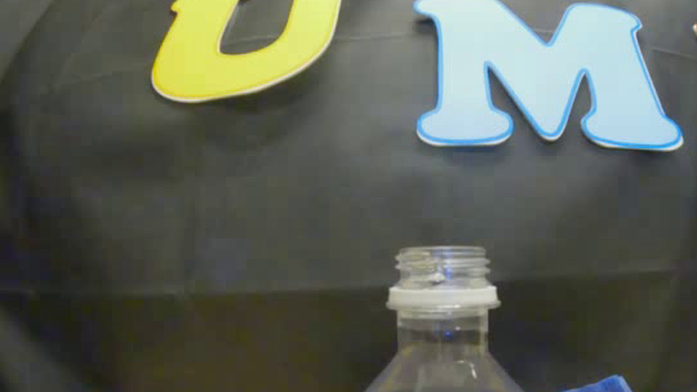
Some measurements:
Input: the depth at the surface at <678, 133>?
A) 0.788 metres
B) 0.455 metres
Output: B) 0.455 metres
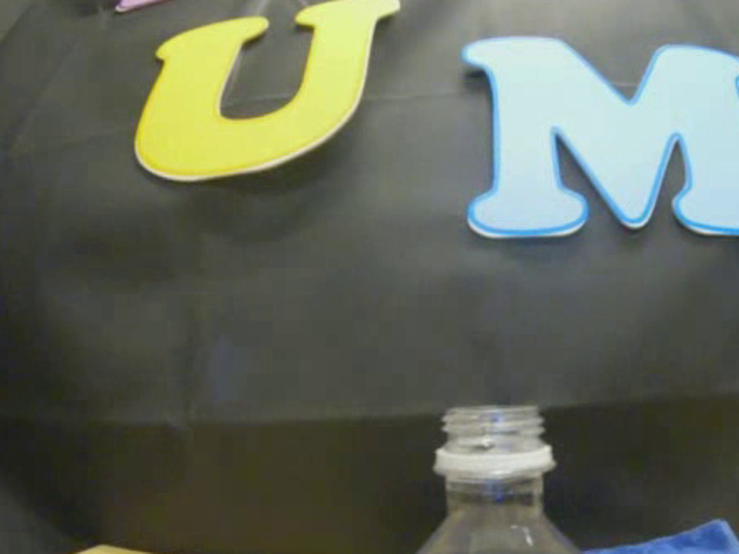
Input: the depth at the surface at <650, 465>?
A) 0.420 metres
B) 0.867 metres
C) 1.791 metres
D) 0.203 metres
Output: A) 0.420 metres
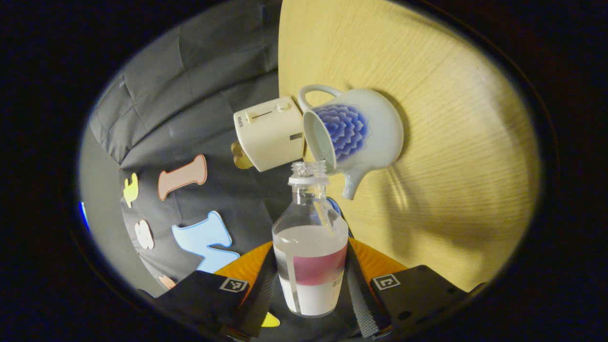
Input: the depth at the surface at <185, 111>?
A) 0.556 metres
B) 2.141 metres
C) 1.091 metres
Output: A) 0.556 metres
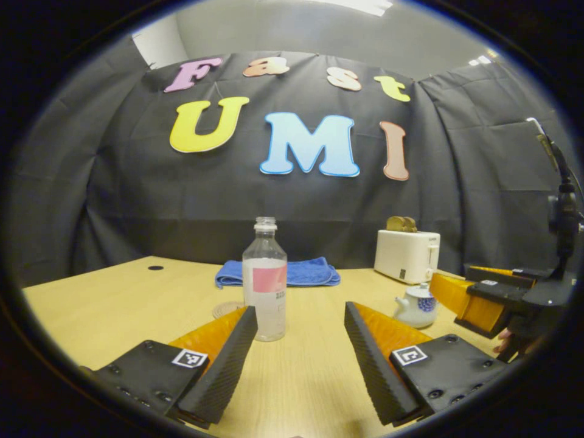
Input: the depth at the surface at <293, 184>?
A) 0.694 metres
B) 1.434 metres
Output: A) 0.694 metres
